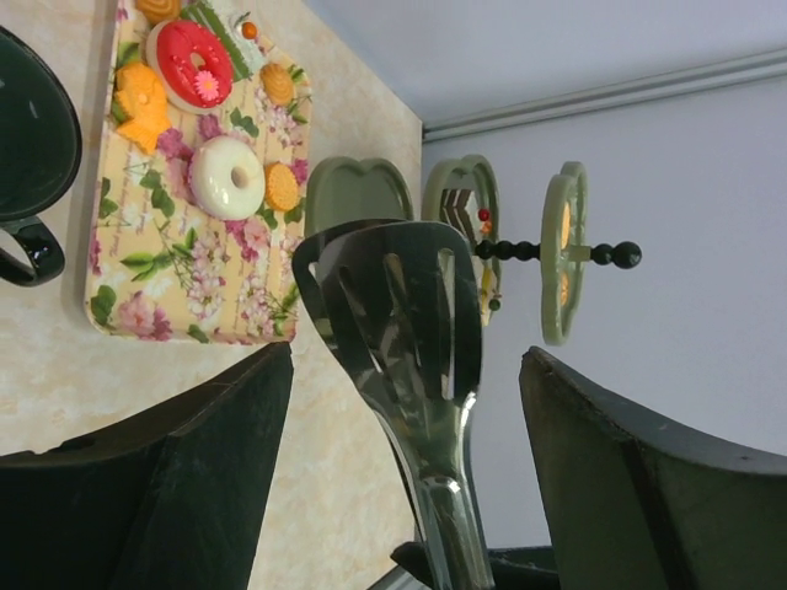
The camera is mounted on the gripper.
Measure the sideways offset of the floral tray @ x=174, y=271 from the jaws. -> Left: 18.1 centimeters.
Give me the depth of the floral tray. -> Roughly 37.8 centimeters.
